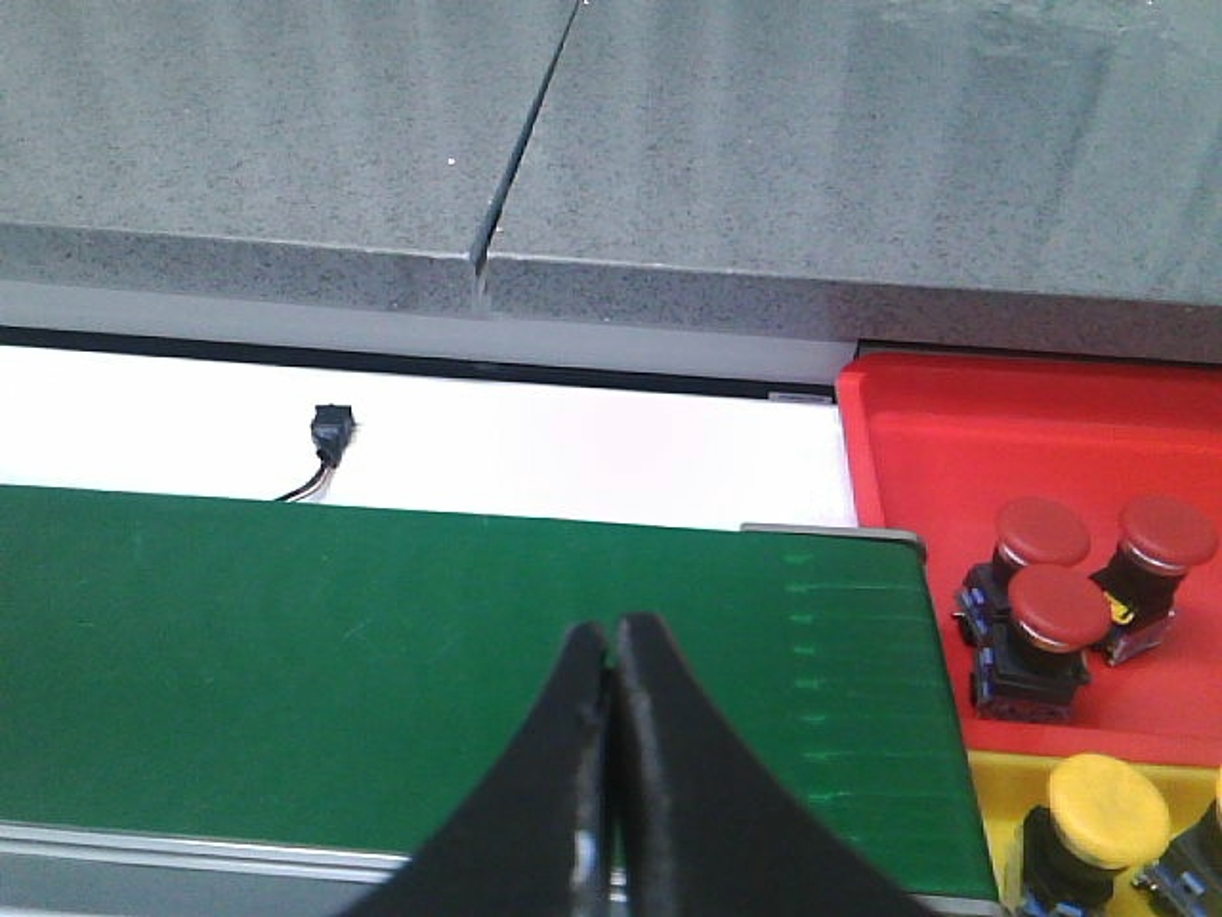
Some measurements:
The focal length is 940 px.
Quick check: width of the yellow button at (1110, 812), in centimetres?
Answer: roughly 3.7 centimetres
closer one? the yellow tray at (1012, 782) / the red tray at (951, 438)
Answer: the yellow tray
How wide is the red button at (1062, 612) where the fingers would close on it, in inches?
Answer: roughly 1.4 inches
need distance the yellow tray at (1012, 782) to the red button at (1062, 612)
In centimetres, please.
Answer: roughly 7.0 centimetres
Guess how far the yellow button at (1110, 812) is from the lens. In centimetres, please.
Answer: roughly 30.8 centimetres
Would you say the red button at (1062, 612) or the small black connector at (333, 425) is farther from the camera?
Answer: the small black connector
